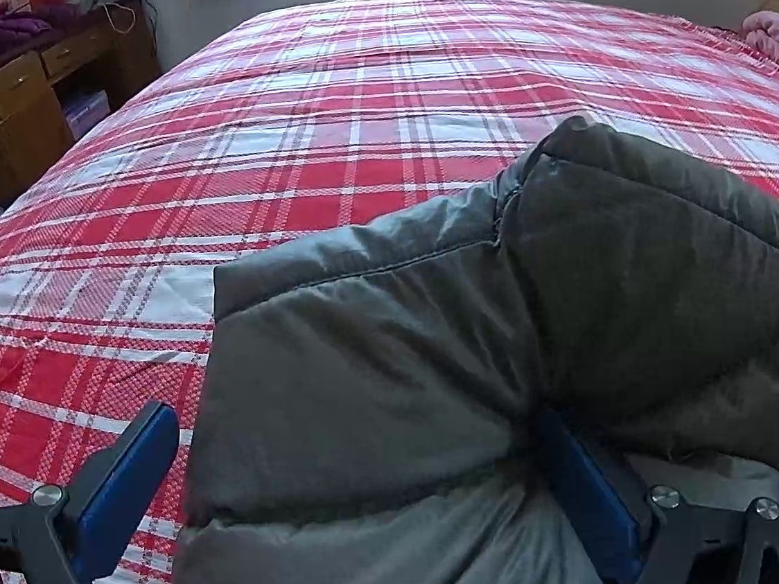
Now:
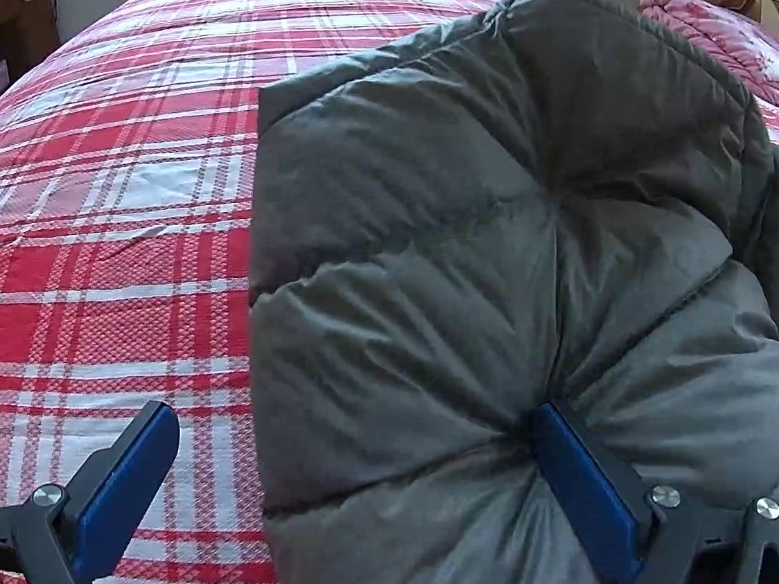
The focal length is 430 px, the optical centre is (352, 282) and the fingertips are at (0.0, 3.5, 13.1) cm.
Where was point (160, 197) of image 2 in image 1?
[179, 312]
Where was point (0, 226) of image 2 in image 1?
[32, 319]
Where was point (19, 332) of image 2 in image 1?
[32, 446]
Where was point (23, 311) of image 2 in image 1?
[37, 424]
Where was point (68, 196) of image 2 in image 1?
[95, 296]
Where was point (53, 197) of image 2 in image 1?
[82, 293]
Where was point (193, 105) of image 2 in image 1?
[238, 188]
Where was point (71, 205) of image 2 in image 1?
[96, 307]
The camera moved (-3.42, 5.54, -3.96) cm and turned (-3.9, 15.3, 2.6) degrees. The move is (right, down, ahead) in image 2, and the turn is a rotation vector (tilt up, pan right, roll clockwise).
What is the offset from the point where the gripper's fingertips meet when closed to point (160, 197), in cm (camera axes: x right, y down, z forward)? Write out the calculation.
Same point in image 1: (179, 312)
Lens distortion: large, but it mostly cancels out here
Corrected for the turn = (179, 312) rotated by (3.9, -15.3, -2.6) degrees = (28, 297)
Shift in x = 28 - 160 = -132 px
Pixels from centre = 28 - 352 = -324 px
Depth = (focal length · move right - pixels from centre · move ahead) / shift = (430 · (-3.42) - (-324) · (-3.96)) / (-132) = (-1470.6 - 1283.04) / (-132) = -2753.64 / (-132) = 20.9 cm
Right of the camera ≈ -10.2 cm
Down from the camera ≈ -4.5 cm
Offset = (right, down, depth) - fingertips = (-10.2, -4.5, 20.9) - (0.0, 3.5, 13.1) = (-10.2, -8.0, 7.8) cm
Between the fingers? no
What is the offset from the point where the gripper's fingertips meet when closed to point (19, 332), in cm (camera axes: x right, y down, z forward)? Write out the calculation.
Same point in image 1: (32, 446)
Lens distortion: too large to triangulate
Depth by eye ≈ 15.3 cm
Right of the camera ≈ -15.4 cm
Down from the camera ≈ 2.3 cm
Offset = (right, down, depth) - fingertips = (-15.4, 2.3, 15.3) - (0.0, 3.5, 13.1) = (-15.4, -1.2, 2.2) cm
Between the fingers? no
